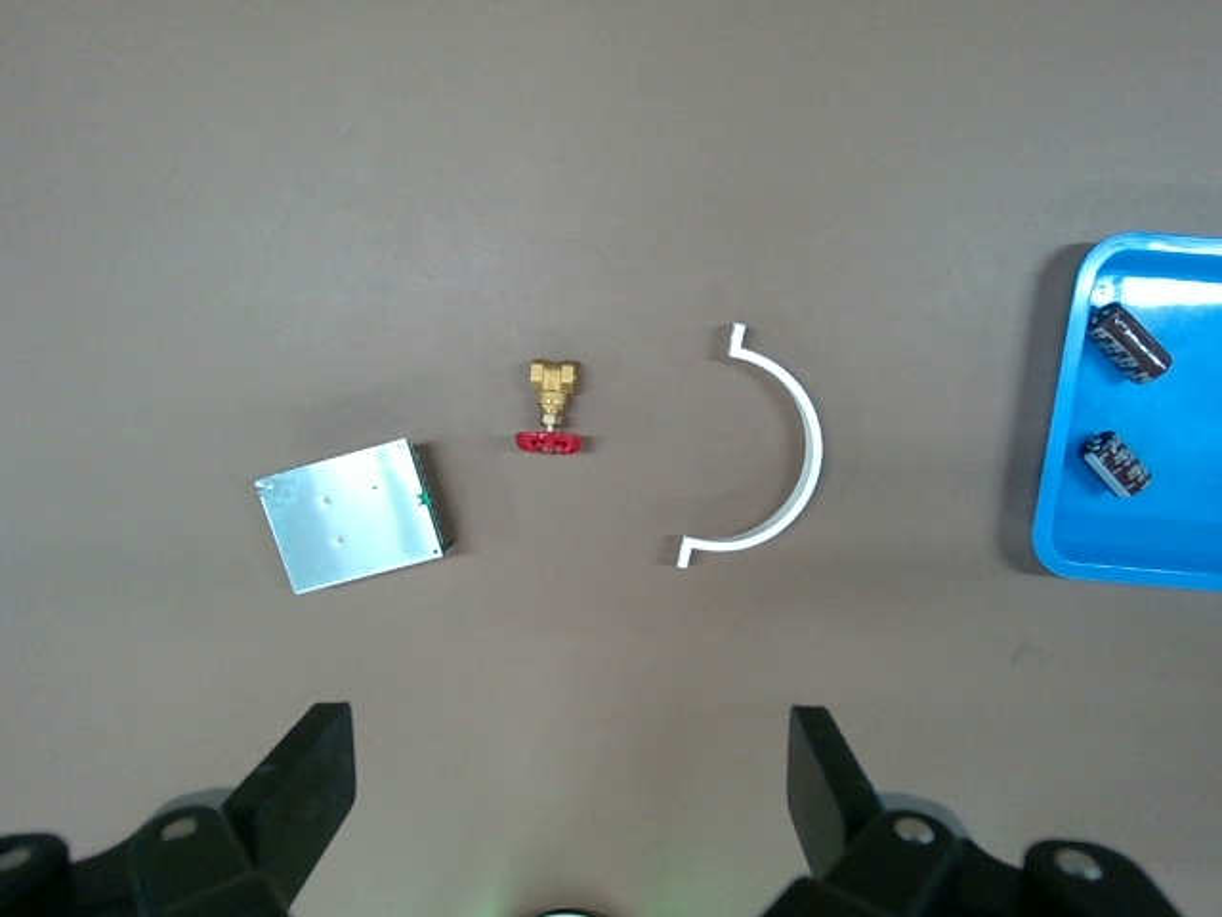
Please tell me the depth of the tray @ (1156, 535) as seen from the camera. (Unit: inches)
23.5 inches from the camera.

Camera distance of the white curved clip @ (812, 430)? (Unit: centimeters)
57.0 centimeters from the camera.

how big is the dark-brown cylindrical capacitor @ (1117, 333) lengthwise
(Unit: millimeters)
It's 67 millimeters long.

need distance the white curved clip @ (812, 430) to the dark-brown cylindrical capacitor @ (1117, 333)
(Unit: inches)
It's about 9.3 inches.

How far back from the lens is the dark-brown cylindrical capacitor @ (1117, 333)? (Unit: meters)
The dark-brown cylindrical capacitor @ (1117, 333) sits about 0.549 meters away.

